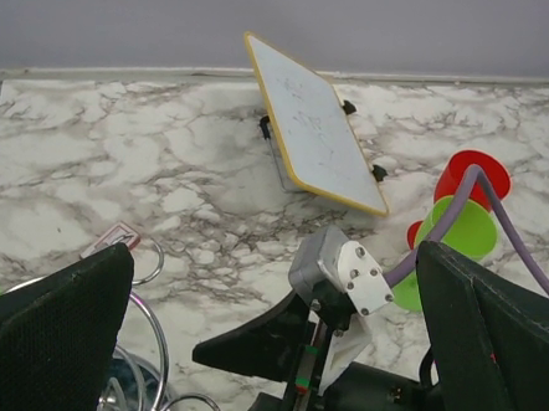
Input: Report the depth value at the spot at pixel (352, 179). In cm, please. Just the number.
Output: 69.6
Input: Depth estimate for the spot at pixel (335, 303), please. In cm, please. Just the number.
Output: 24.0
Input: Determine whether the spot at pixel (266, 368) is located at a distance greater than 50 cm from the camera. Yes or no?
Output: no
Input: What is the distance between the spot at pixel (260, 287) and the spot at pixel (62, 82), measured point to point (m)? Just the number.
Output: 0.474
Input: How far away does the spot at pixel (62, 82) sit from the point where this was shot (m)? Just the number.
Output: 0.802
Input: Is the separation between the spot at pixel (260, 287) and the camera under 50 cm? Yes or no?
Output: no
